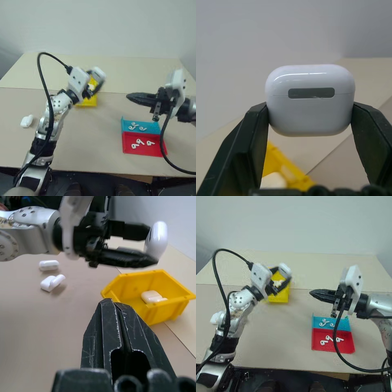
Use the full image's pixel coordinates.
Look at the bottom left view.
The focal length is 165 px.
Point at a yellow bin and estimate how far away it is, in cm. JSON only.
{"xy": [166, 308], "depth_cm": 31.8}
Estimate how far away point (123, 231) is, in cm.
24.5
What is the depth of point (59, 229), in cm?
23.1
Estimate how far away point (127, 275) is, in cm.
36.5
